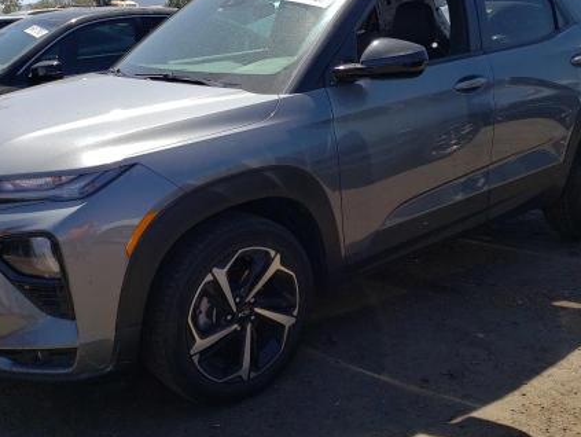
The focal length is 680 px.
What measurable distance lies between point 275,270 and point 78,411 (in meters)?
1.02

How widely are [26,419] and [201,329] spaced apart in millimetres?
853

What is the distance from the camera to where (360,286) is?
4.11m

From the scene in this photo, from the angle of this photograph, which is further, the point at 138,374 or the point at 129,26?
the point at 129,26

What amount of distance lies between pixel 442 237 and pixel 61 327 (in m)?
2.06

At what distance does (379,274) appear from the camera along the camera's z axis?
14.1ft

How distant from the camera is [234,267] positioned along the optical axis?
2.78 meters

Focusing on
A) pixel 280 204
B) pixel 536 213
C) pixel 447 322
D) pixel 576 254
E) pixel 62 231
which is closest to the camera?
pixel 62 231

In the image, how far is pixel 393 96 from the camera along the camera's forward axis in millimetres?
3155

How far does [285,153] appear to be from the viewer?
2.77 metres

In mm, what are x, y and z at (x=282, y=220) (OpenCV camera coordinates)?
(-37, 8, 3006)

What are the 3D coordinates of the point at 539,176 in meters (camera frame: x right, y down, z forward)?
(1.49, -0.25, 4.10)

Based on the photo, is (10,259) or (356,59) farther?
(356,59)

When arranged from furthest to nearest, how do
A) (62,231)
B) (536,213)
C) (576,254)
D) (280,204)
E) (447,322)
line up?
1. (536,213)
2. (576,254)
3. (447,322)
4. (280,204)
5. (62,231)

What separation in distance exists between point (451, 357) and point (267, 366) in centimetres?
92

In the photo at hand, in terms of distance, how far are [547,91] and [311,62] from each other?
5.75 ft

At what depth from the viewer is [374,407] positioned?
2.89 m

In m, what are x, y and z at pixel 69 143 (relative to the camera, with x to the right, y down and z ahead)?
(-0.82, -0.28, 2.50)

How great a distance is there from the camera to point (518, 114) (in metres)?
3.81

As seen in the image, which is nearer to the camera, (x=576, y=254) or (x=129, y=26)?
(x=576, y=254)

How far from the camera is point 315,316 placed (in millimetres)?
3718

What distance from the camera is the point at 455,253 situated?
4613 mm

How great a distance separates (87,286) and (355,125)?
1345 millimetres
